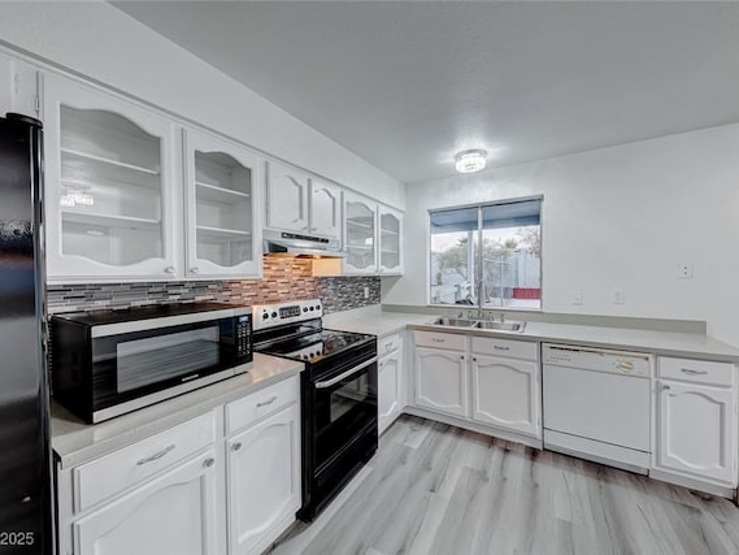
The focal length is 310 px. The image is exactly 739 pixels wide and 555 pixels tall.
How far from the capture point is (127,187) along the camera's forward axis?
1.35 meters

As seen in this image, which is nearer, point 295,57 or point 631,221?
point 295,57

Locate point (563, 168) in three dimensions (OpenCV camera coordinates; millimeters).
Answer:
(1690, -948, 2691)

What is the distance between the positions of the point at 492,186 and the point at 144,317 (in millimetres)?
2922

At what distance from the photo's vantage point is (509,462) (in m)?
2.21

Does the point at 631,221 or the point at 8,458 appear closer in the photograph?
the point at 8,458

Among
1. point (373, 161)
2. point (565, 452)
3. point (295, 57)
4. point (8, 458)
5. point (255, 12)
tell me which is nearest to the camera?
point (8, 458)

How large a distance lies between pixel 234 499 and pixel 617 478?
2318 mm

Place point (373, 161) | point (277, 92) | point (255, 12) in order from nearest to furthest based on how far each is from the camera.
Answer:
1. point (255, 12)
2. point (277, 92)
3. point (373, 161)

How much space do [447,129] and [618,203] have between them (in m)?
1.56

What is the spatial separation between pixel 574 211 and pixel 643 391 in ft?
4.84

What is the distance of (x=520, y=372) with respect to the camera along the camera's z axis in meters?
2.36

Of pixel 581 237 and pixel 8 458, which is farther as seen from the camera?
pixel 581 237

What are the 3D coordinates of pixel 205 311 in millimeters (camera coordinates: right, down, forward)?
(-689, 144, 1348)

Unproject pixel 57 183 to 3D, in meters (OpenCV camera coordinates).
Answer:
(-1.06, -0.32, 1.10)

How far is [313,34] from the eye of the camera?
133 cm

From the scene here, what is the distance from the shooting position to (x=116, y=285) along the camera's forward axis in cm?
148

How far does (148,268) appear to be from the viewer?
4.38 feet

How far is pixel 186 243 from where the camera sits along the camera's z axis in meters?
1.46

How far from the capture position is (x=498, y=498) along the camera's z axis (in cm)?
187

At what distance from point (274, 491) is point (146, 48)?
2.04m

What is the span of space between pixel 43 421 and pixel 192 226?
0.90 meters

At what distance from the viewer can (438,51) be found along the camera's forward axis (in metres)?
1.41
